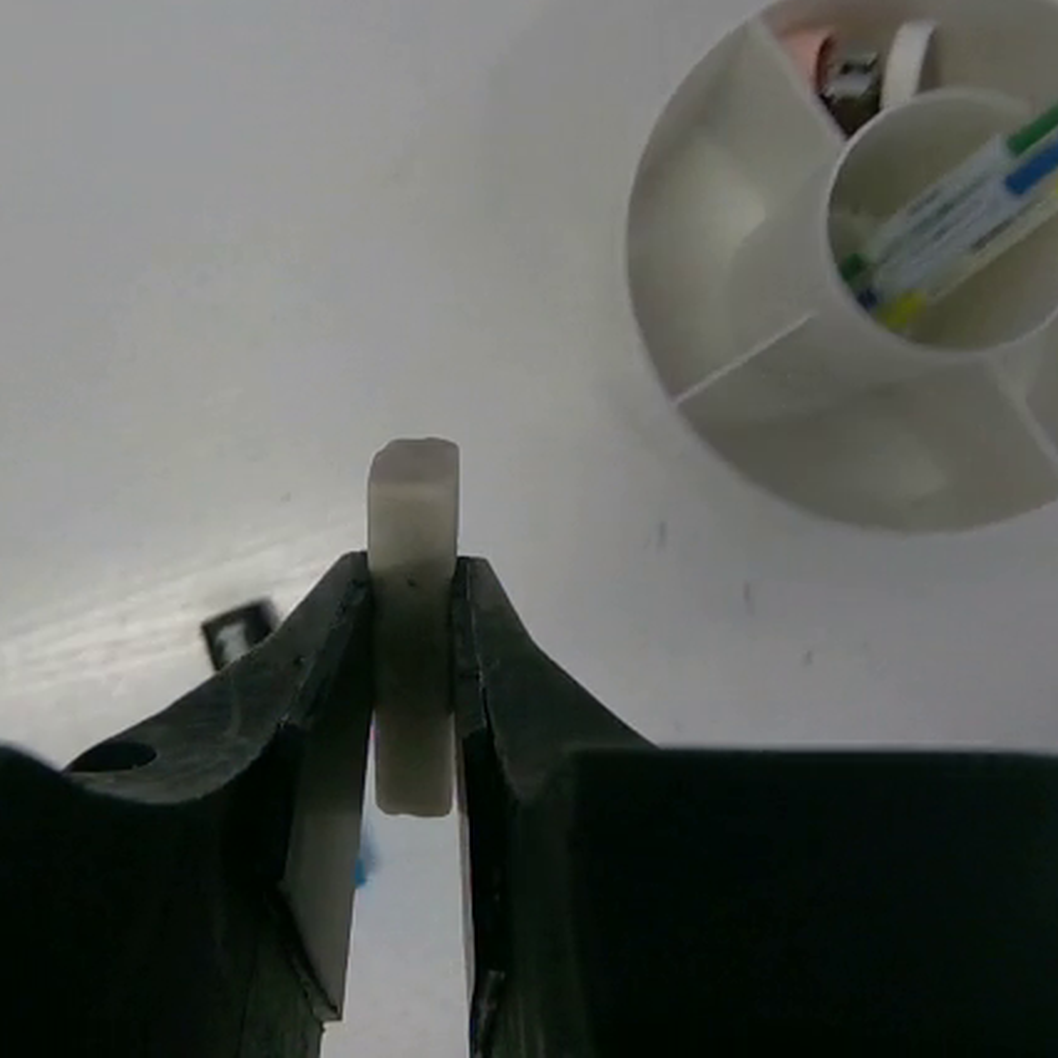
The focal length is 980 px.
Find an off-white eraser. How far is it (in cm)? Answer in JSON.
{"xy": [415, 473], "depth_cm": 13.0}
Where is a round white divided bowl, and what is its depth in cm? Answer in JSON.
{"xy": [957, 423], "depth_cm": 26.8}
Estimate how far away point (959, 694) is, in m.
0.334
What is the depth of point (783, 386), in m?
0.267
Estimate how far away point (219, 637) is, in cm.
33.9
